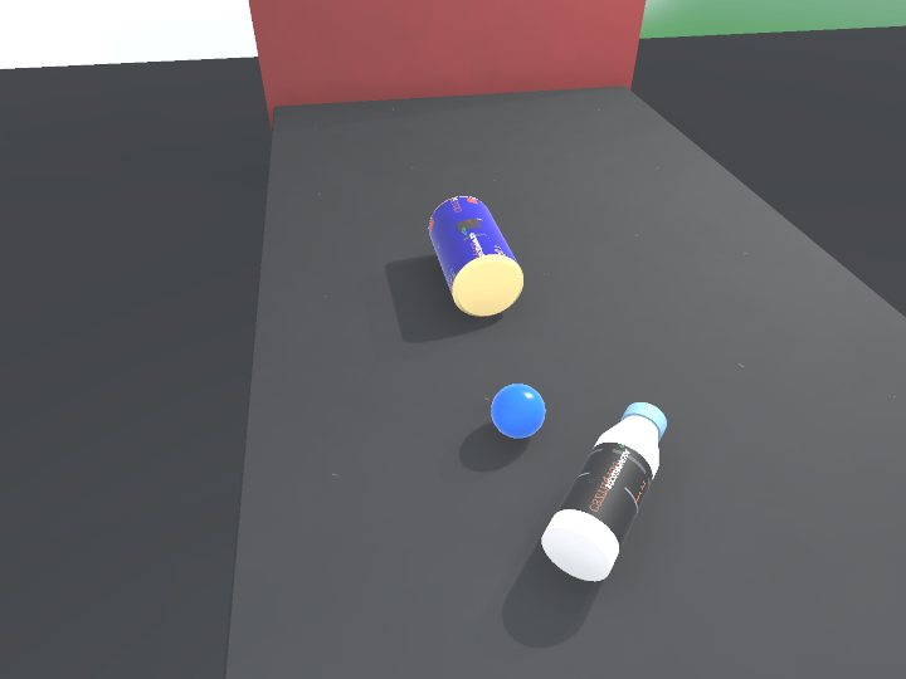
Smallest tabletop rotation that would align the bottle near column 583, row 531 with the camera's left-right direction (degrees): 59
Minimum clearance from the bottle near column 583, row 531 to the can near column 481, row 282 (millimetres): 160
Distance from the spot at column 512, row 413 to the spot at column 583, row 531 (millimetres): 110
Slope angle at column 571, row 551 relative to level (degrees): 90
